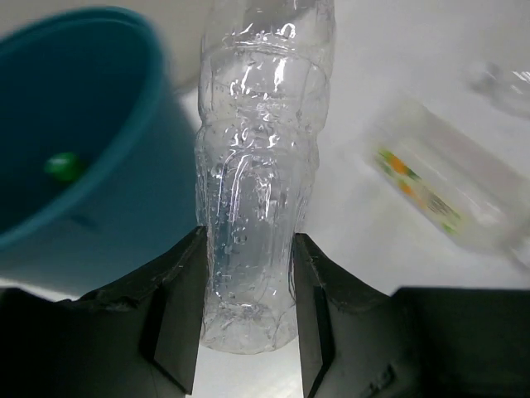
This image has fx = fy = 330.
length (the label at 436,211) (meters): 0.139
